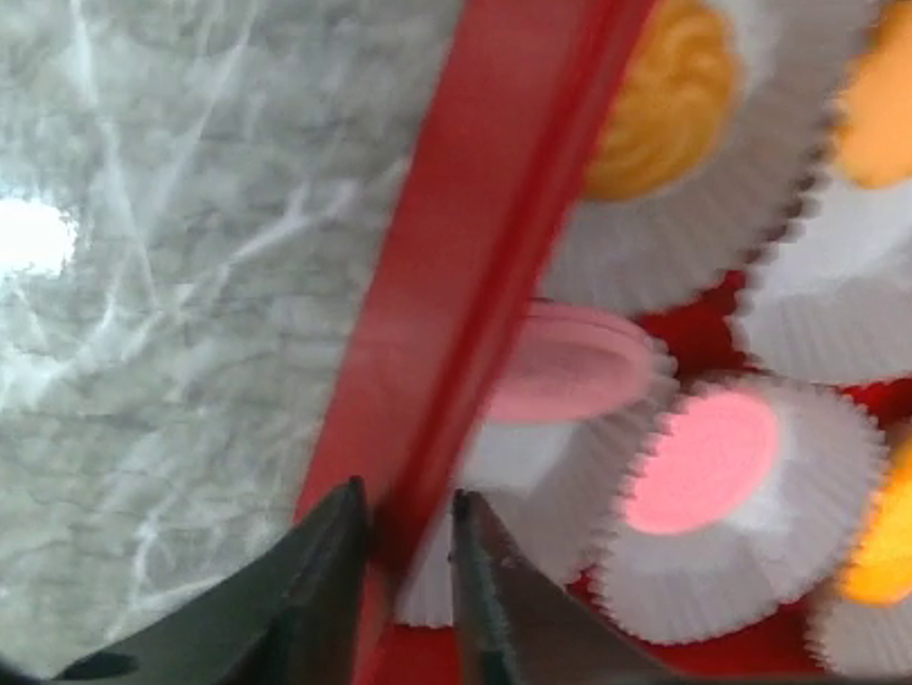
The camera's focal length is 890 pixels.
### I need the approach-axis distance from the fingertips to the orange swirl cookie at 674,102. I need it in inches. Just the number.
2.3

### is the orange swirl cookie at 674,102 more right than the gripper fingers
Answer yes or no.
Yes.

